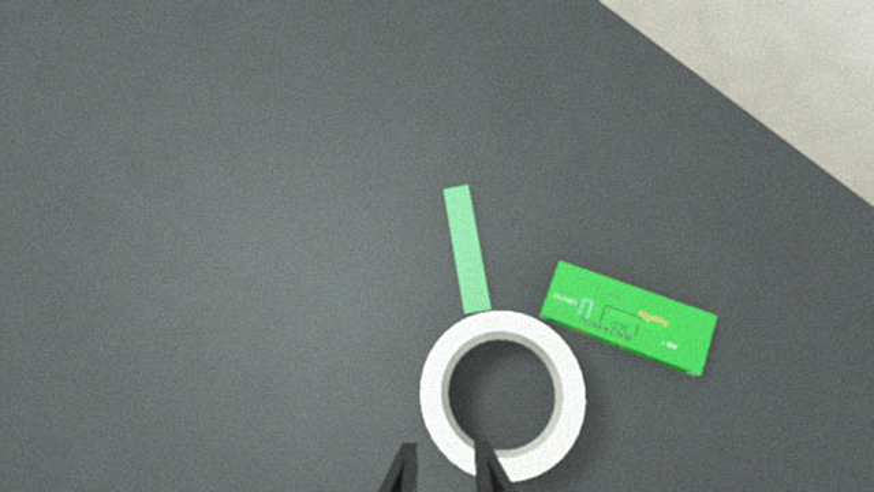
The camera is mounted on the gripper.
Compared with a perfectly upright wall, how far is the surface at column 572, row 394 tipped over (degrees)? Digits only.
90
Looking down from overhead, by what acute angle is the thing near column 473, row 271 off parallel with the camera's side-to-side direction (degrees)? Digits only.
81
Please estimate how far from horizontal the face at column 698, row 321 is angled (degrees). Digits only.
0
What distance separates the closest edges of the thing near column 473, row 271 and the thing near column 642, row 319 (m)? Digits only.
0.036
